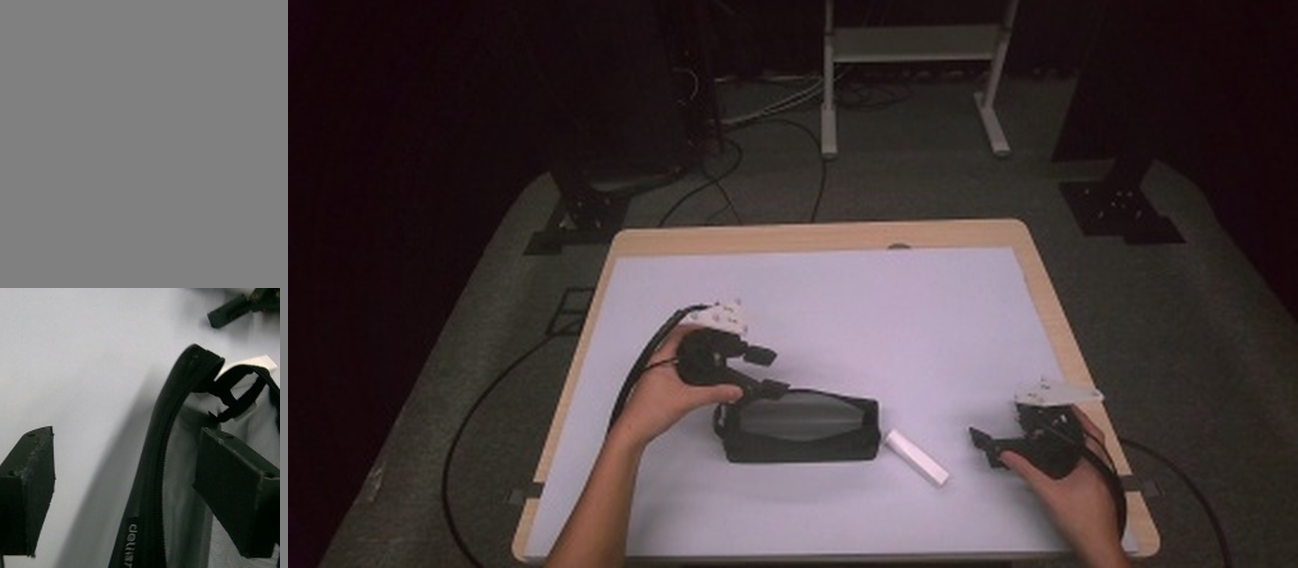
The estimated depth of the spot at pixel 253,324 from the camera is thirty-six centimetres.
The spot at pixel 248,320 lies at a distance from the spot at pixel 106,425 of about twenty-five centimetres.
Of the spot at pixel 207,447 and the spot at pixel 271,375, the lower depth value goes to the spot at pixel 207,447.
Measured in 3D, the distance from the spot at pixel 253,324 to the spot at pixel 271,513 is thirty-four centimetres.
